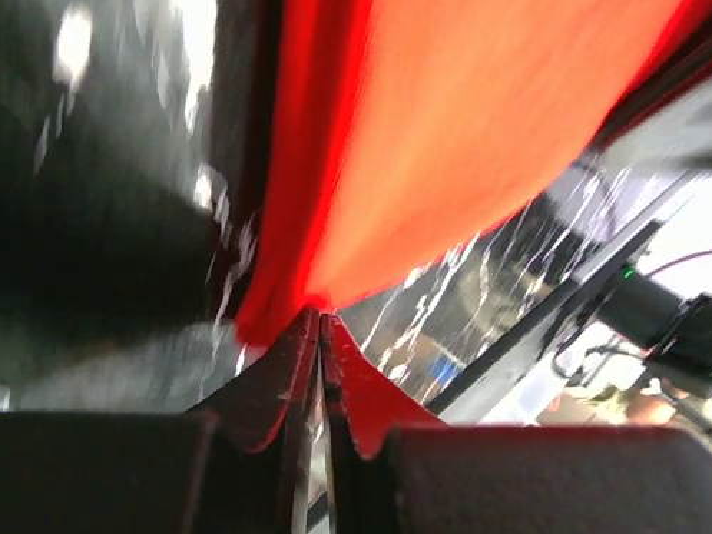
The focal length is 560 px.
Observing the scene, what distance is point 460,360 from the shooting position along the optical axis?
335 millimetres

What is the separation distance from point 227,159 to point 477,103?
2.96 inches

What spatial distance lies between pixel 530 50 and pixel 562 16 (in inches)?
0.49

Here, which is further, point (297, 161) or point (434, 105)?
point (434, 105)

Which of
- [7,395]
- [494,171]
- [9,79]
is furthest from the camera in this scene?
[494,171]

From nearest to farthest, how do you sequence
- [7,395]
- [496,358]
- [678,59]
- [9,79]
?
[9,79]
[7,395]
[678,59]
[496,358]

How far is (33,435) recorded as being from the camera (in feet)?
0.107

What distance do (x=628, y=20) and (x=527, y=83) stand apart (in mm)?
45

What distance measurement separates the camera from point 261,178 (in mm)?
110

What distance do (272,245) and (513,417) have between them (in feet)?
2.043

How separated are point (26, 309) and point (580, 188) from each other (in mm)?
276

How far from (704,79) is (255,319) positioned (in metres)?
0.174

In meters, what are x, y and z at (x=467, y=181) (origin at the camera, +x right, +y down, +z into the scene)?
(0.033, -0.026, 0.169)

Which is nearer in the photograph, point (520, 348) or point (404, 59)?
point (404, 59)

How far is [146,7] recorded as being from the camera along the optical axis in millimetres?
73

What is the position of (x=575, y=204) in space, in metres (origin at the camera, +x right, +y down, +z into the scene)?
(0.119, -0.034, 0.310)

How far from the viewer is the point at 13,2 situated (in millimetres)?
61

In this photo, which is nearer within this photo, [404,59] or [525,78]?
[404,59]

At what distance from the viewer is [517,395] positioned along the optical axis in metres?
0.601

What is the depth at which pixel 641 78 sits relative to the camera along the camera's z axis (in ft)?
0.674

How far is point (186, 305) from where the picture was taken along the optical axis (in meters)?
0.117

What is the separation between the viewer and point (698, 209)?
30.44 inches

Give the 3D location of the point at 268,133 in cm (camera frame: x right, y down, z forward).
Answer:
(-1.7, -2.5, 10.5)
